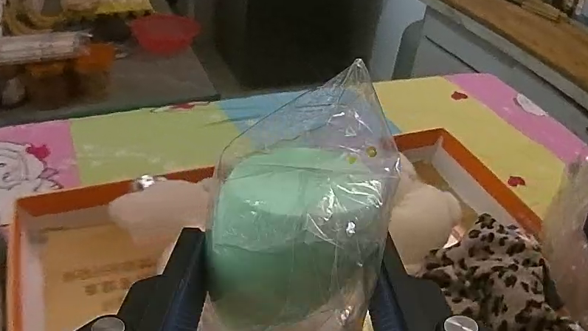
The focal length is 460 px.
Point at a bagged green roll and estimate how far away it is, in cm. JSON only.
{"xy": [294, 246], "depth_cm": 8.8}
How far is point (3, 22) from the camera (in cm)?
106.6
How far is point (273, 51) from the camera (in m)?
2.025
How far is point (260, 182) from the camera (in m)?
0.103
